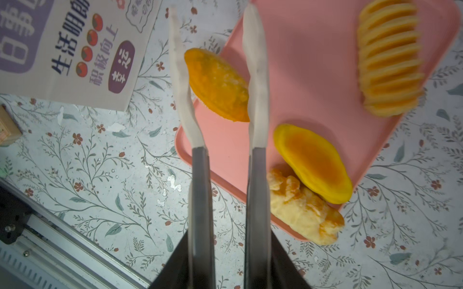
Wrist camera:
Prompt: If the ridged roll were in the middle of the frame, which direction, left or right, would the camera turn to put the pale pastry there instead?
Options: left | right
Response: left

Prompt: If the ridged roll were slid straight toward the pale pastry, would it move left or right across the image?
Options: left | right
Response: left

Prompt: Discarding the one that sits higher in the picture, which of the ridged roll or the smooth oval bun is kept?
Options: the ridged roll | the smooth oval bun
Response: the smooth oval bun

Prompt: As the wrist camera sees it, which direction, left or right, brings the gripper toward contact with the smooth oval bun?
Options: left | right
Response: right

